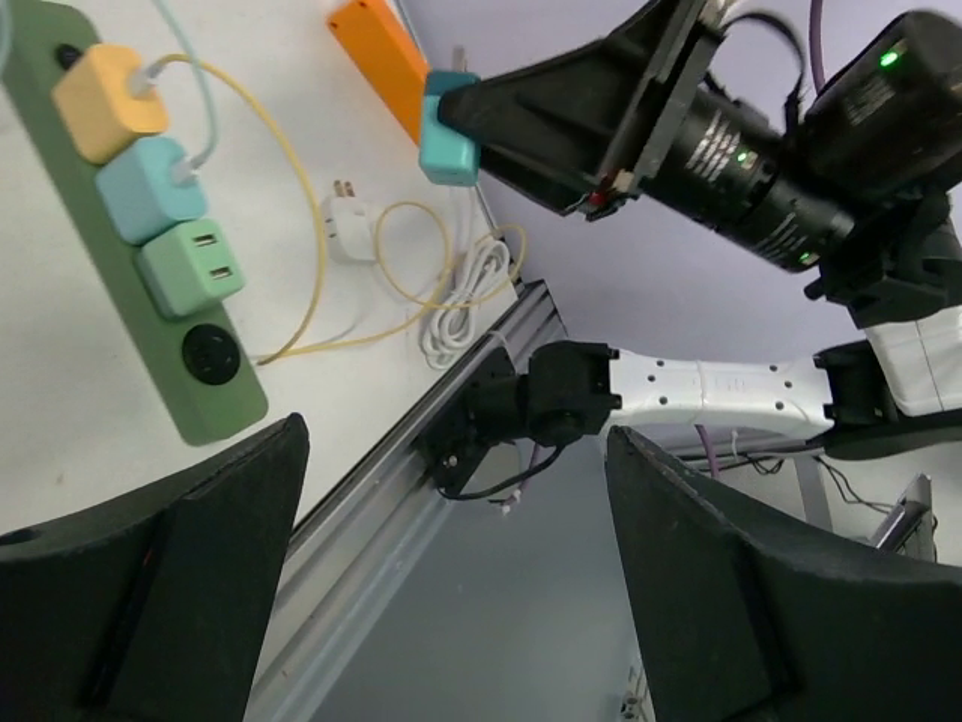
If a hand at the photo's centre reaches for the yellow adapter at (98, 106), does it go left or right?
Left.
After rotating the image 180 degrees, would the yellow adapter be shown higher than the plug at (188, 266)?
No.
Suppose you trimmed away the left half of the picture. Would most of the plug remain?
No.
